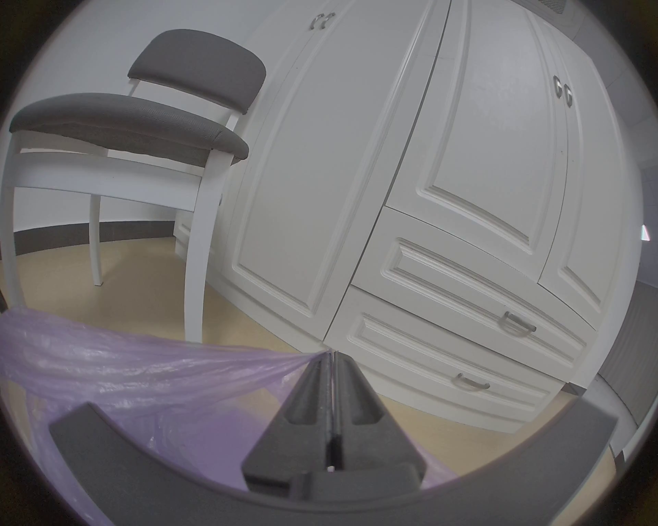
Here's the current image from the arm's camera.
Question: Give me the range from the camera to point x=448, y=214. Measure in centimetres.
Answer: 30.5 centimeters from the camera.

Question: What's the distance from my viewpoint to point x=318, y=229 in centimetres?
Answer: Approximately 40.2 centimeters.

Question: Estimate depth: point x=471, y=271. Measure in centimetres.
Answer: Its depth is about 29.9 centimeters.

Question: How far back from the lens is point x=179, y=304 in centimetres?
Answer: Depth: 43.7 centimeters.

Question: Roughly how far is point x=448, y=214 from point x=471, y=271 in the actual scene in centimetres?
Answer: Straight line: 12.5 centimeters.

